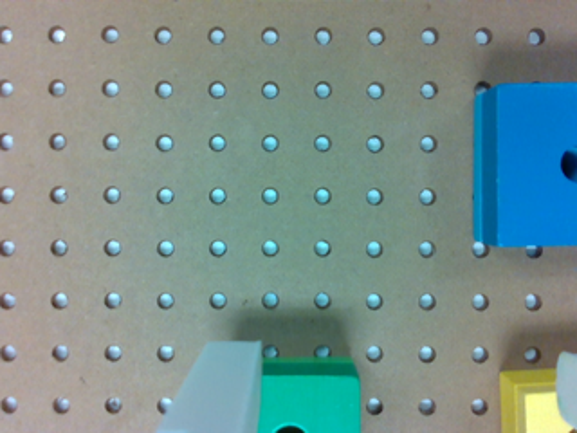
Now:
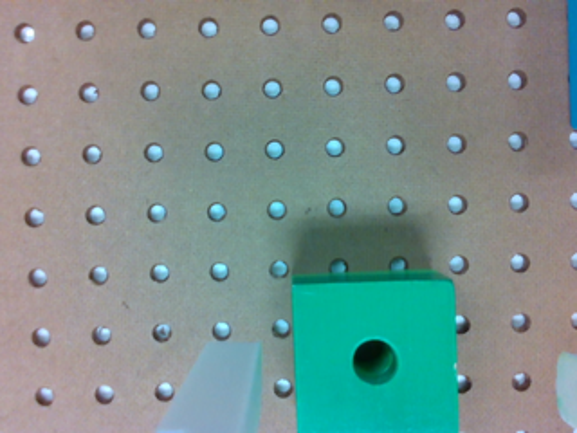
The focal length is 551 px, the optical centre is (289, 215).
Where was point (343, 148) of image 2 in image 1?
[277, 249]
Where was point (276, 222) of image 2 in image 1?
[217, 311]
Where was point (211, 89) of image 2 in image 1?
[165, 194]
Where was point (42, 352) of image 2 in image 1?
[9, 418]
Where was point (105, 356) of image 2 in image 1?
[64, 423]
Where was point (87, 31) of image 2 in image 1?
[60, 141]
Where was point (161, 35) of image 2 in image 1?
[123, 147]
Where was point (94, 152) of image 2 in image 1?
[61, 245]
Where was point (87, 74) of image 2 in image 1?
[58, 179]
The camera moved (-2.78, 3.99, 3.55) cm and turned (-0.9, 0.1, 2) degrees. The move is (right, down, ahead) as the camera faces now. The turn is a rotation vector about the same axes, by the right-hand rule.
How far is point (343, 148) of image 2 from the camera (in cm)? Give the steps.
Match in image 1: (277, 249)
Lens distortion: small
Corrected for the turn = (277, 249) rotated by (0.9, -0.1, -2) degrees = (277, 241)
Parallax in y = 241 - 148 = 93 px
Pixels from centre = 241 - 215 = 26 px
Depth = (focal length * move down - pixels from centre * move ahead) / parallax = (551 * 3.99 - 26 * 3.55) / 93 = (2198.49 - 92.3) / 93 = 2106.19 / 93 = 22.6 cm
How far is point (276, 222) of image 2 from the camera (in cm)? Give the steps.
Match in image 1: (217, 311)
Lens distortion: small
Corrected for the turn = (217, 311) rotated by (0.9, -0.1, -2) degrees = (219, 305)
Parallax in y = 305 - 222 = 83 px
Pixels from centre = 305 - 215 = 90 px
Depth = (focal length * move down - pixels from centre * move ahead) / parallax = (551 * 3.99 - 90 * 3.55) / 83 = (2198.49 - 319.5) / 83 = 1878.99 / 83 = 22.6 cm
